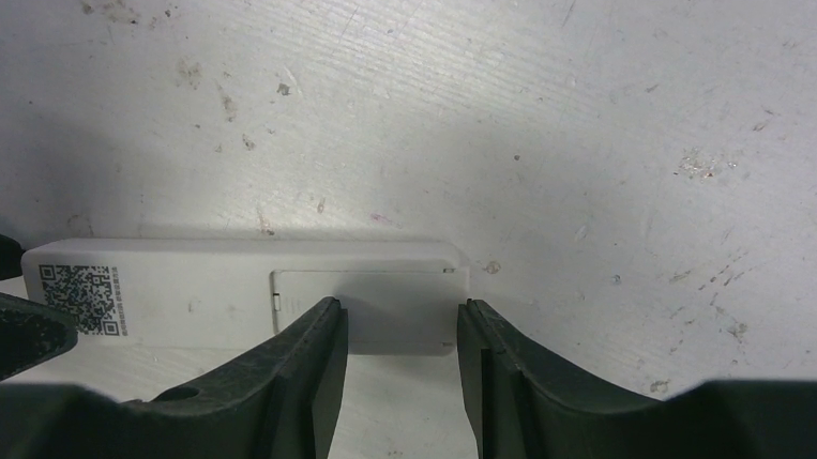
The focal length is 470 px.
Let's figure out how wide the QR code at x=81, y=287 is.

The real width of the QR code at x=81, y=287 is roughly 2.7 cm.

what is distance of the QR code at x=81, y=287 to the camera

Relative to the camera, the QR code at x=81, y=287 sits at a depth of 15.6 cm.

